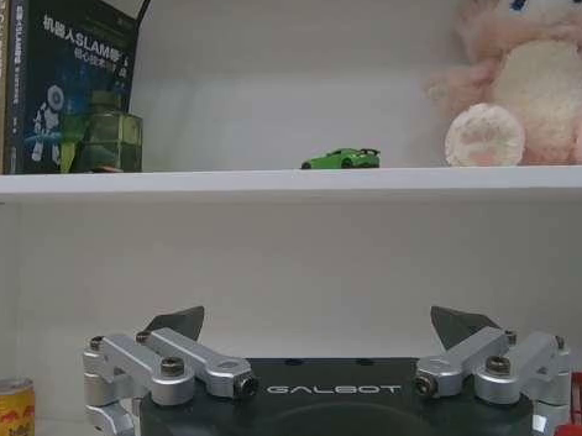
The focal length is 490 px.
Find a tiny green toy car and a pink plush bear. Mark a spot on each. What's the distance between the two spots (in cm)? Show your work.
Tiny green toy car: pixel (345, 157), depth ≈ 45.2 cm
Pink plush bear: pixel (548, 93), depth ≈ 48.6 cm
Difference across the image ≈ 21.9 cm
Depth difference = 48.6 − 45.2 = 3.4 cm
Straight-line distance = √(difference across the image² + depth difference²) = √(21.9² + 3.4²) = 22.2 cm
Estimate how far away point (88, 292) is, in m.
0.727
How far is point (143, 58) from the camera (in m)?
0.726
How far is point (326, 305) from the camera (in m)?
0.660
